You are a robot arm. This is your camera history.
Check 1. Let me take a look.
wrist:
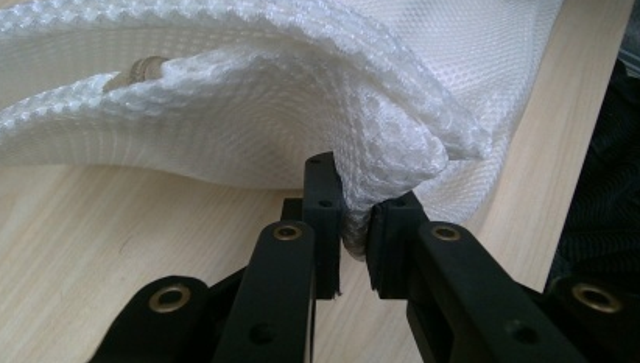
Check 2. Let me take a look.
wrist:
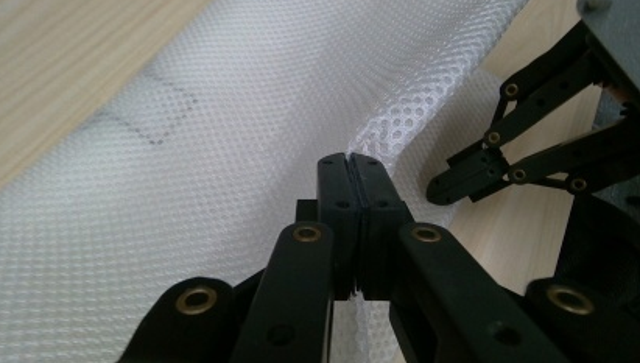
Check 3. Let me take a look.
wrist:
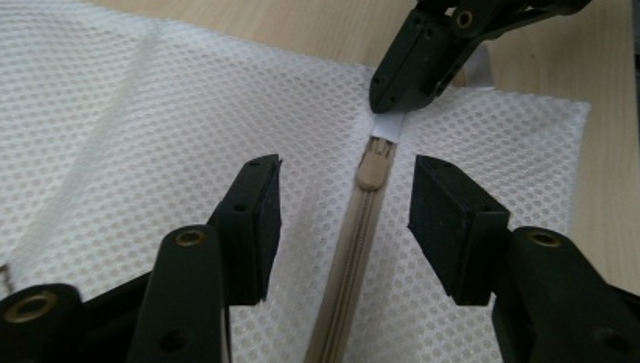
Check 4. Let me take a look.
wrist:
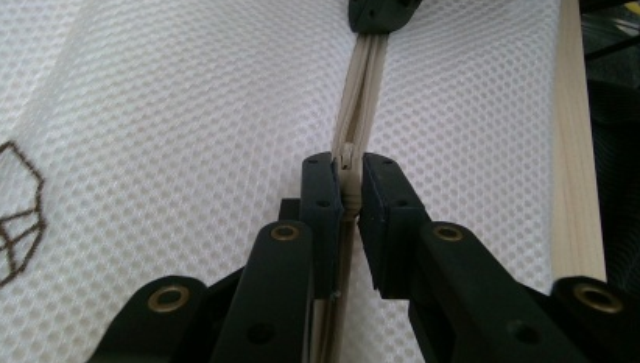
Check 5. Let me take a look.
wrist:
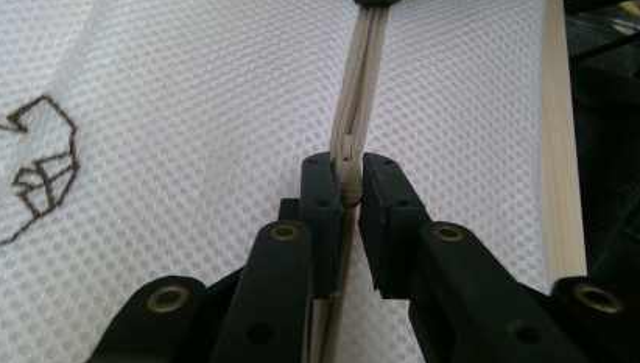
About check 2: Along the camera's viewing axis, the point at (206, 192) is 17.6 centimetres out.
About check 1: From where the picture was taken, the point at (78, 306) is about 14.6 centimetres away.
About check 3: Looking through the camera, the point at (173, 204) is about 13.0 centimetres away.
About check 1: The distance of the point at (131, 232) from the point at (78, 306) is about 3.6 centimetres.
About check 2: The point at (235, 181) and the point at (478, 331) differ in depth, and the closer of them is the point at (478, 331).
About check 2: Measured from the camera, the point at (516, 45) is 26.1 centimetres away.
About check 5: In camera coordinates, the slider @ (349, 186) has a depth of 10.4 centimetres.
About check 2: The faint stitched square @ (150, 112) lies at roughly 18.9 centimetres from the camera.
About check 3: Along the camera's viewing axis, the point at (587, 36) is 17.7 centimetres out.
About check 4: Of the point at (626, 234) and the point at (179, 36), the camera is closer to the point at (179, 36).
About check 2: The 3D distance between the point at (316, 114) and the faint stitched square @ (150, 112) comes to 9.4 centimetres.
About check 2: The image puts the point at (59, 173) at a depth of 16.9 centimetres.
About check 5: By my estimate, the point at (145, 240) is 11.2 centimetres from the camera.
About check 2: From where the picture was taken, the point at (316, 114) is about 20.5 centimetres away.
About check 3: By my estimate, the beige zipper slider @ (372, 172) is 13.9 centimetres from the camera.
